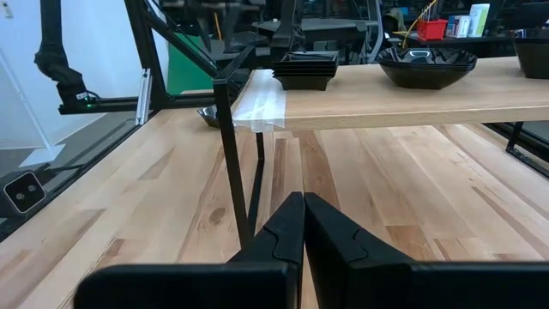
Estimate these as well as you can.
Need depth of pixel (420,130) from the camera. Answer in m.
0.535 m

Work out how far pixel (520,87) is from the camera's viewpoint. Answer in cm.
25.2 cm

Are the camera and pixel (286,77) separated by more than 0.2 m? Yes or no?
Yes

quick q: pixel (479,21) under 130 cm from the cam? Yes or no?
No

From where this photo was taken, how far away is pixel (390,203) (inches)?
13.8 in

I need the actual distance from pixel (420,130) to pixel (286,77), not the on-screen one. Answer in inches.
14.7 in

